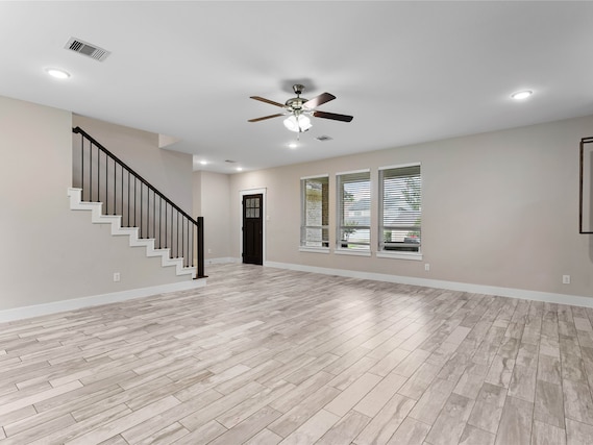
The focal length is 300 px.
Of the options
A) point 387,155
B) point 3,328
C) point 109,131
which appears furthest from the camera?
point 387,155

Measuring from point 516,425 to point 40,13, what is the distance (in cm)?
433

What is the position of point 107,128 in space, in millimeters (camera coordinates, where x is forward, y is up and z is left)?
(5185, 1598, 3202)

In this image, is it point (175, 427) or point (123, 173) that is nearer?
point (175, 427)

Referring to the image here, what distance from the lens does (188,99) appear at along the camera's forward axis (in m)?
3.83

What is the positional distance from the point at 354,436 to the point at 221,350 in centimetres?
157

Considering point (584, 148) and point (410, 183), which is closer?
point (584, 148)

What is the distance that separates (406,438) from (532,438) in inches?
27.7

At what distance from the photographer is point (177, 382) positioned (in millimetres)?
2268

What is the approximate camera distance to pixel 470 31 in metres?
2.36

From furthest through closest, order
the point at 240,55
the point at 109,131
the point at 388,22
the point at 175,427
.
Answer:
1. the point at 109,131
2. the point at 240,55
3. the point at 388,22
4. the point at 175,427

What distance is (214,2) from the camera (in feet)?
7.05

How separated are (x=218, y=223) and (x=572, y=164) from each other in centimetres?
816

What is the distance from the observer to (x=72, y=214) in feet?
14.3

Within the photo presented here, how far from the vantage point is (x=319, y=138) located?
5424 mm

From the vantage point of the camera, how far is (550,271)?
4.35 m

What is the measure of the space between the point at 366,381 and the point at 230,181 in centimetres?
804

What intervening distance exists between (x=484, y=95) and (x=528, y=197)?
6.82 feet

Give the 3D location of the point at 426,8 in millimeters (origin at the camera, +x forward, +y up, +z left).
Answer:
(2125, 1563, -957)

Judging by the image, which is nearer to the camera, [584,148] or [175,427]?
[175,427]

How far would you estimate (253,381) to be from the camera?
7.42 feet

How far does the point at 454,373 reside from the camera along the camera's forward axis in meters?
2.32

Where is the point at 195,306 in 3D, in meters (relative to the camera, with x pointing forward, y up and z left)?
(4.36, -1.23, 1.46)
